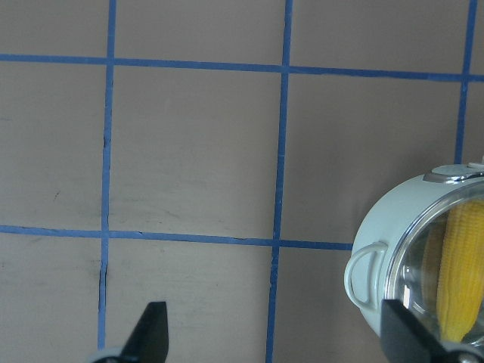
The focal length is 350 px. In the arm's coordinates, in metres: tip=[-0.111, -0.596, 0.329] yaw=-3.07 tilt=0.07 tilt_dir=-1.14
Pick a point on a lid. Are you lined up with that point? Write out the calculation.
Lid: at (435, 270)
Spot straight below the gripper: (259, 215)
Error right in the image ≈ 0.225 m
Error up in the image ≈ -0.067 m
Image right, in the arm's axes = (cos(yaw), sin(yaw)) = (cos(-3.07), sin(-3.07)) = (-0.997, -0.072)
Image up, in the arm's axes = (-sin(yaw), cos(yaw)) = (0.072, -0.997)
Move = error right × image right + error up × image up = 0.225 × (-0.997, -0.072) + (-0.067) × (0.072, -0.997) = (-0.229, 0.051) m
New position = tip + move = (-0.111, -0.596) + (-0.229, 0.051) = (-0.340, -0.545) m
Distance to move = √((-0.229)² + 0.051²) = 0.235 m
Lined up (within 0.02 m)? 0.235 ≥ 0.02, so no
